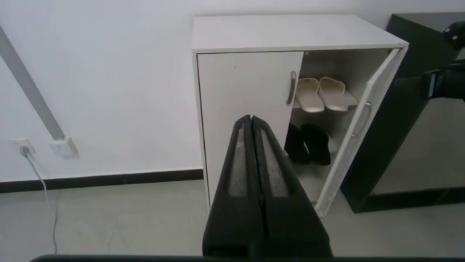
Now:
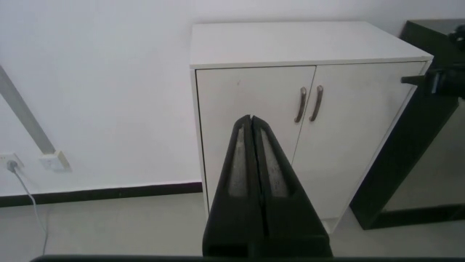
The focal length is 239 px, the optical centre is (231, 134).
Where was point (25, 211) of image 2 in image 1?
[36, 196]
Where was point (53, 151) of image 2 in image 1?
[63, 137]
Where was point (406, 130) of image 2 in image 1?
[391, 116]
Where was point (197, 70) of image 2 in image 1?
[198, 54]
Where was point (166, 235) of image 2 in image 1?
[169, 217]
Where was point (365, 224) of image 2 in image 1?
[355, 207]
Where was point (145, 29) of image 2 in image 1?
[151, 21]
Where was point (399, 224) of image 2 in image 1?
[388, 208]
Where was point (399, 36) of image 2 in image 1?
[384, 28]
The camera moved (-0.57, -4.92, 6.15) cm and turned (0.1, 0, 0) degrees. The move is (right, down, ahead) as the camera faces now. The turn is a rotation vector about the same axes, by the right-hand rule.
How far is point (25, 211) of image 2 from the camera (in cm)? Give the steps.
In image 1: (36, 196)
Lens distortion: small
With the camera's turn undone = (36, 196) rotated by (-0.1, 0, 0) degrees = (36, 196)
Parallax in y = 196 - 211 = -15 px
Pixels from centre = 196 - 134 = 62 px
Depth = (focal length * move down - pixels from centre * move ahead) / parallax = (239 * (-4.92) - 62 * 6.15) / (-15) = (-1175.88 - 381.3) / (-15) = -1557.18 / (-15) = 103.8 cm
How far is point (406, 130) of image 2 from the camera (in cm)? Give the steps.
In image 1: (391, 116)
Lens distortion: small
With the camera's turn undone = (391, 116) rotated by (-0.1, 0, 0) degrees = (391, 116)
Parallax in x = 391 - 406 = -15 px
Pixels from centre = 391 - 231 = 160 px
Depth = (focal length * move right - pixels from centre * move ahead) / parallax = (239 * (-0.57) - 160 * 6.15) / (-15) = (-136.23 - 984) / (-15) = -1120.23 / (-15) = 74.7 cm
